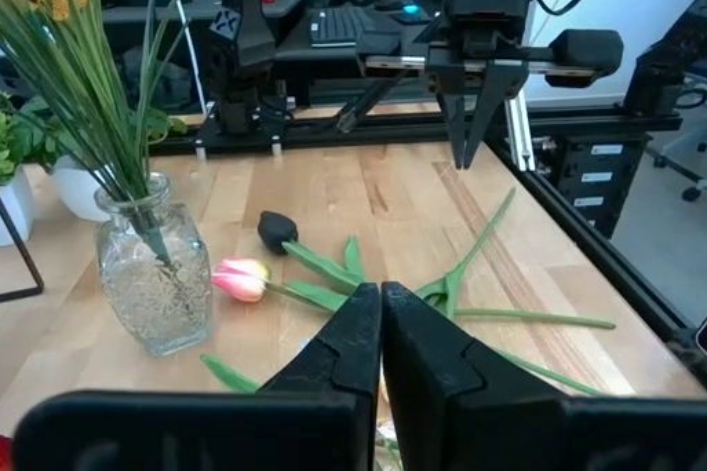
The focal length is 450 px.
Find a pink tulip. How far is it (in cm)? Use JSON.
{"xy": [240, 277], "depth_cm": 36.2}
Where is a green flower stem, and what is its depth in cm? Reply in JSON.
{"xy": [476, 313], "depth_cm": 35.4}
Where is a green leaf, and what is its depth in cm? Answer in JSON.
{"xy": [236, 382], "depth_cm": 27.9}
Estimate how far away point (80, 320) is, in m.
0.365
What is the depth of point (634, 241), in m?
1.896
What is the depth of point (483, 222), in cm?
47.1
